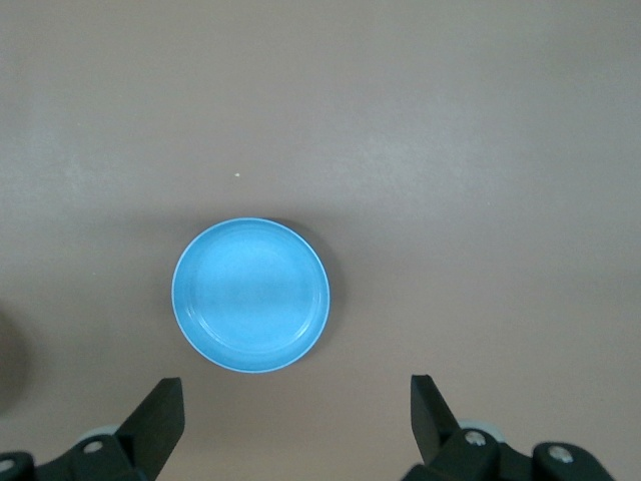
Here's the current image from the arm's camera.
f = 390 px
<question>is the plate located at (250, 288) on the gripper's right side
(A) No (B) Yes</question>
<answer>A</answer>
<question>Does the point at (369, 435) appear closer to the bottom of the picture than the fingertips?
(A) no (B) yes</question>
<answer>B</answer>
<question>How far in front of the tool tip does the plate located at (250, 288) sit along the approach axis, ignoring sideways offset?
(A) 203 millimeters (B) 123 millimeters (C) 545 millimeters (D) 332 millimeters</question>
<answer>D</answer>
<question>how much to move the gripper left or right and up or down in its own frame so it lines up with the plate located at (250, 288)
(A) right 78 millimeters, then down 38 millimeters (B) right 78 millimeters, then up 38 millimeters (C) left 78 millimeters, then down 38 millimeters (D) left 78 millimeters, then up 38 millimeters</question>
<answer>C</answer>
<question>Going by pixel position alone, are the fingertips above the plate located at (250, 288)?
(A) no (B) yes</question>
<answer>A</answer>
